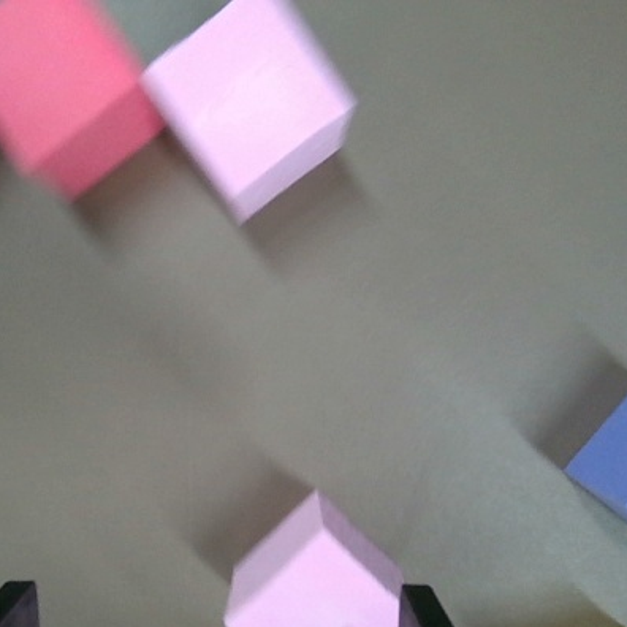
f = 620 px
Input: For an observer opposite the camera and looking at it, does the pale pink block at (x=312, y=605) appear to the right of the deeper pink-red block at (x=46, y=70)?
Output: no
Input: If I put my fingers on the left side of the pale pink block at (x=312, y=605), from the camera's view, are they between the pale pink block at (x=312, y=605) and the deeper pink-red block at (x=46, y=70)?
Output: yes
